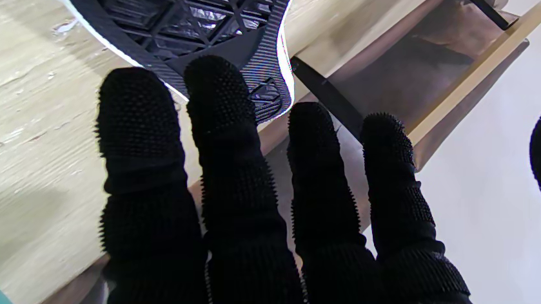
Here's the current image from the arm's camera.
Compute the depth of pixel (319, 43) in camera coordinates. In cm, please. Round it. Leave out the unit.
42
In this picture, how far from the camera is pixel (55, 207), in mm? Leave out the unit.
301
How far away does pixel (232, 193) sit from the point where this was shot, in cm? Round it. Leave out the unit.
9
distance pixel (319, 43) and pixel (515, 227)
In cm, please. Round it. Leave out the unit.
42
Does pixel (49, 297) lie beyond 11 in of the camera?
yes
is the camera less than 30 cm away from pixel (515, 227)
no
